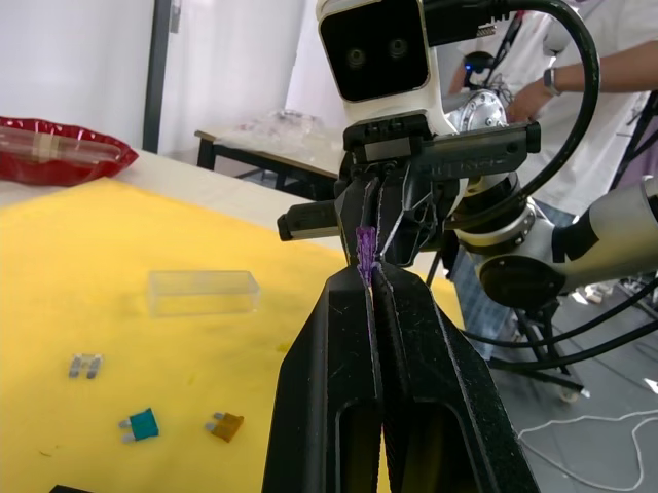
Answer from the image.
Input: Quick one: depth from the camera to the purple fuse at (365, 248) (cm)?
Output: 9.9 cm
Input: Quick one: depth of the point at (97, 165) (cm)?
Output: 60.2 cm
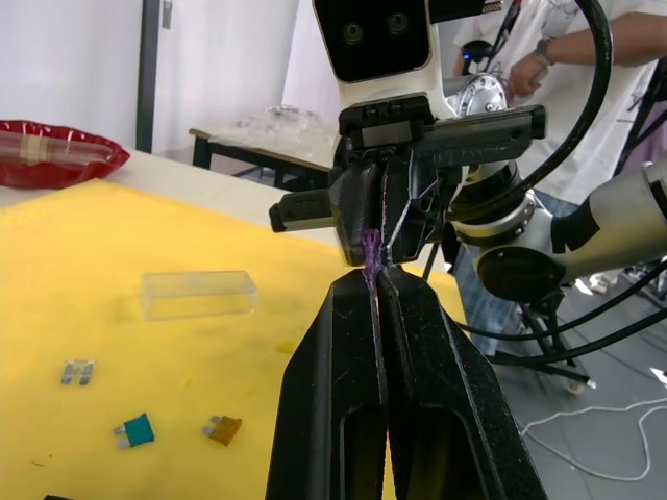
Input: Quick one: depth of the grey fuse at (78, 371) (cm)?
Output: 26.8 cm
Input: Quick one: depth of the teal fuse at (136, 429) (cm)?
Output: 23.6 cm
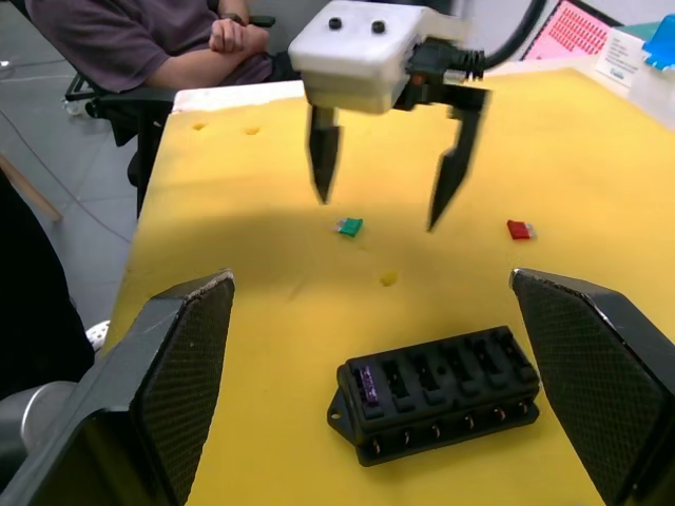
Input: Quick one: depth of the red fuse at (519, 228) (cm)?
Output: 31.2 cm
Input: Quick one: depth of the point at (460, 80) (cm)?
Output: 18.9 cm
